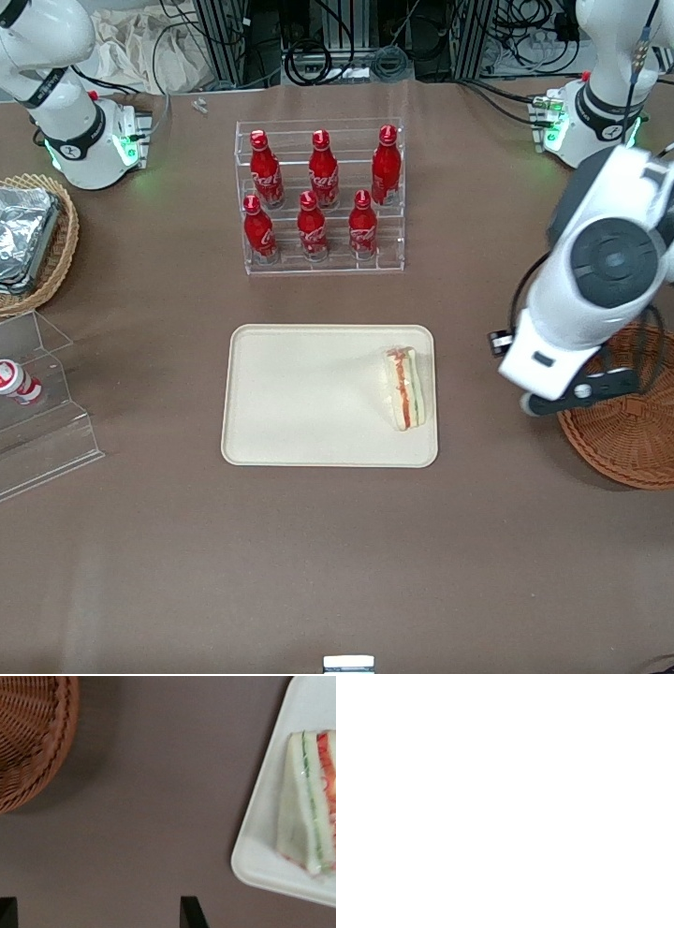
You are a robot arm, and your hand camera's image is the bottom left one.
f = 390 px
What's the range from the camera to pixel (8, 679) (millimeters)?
About 400 mm.
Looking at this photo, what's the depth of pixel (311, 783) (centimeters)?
Roughly 39.0 cm from the viewpoint.
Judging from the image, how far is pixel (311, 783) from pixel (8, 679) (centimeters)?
Around 33.6 cm.
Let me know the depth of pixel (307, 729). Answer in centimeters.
I'd estimate 41.1 cm.
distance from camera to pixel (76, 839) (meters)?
Close to 0.489 m.
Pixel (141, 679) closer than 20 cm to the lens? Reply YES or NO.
NO
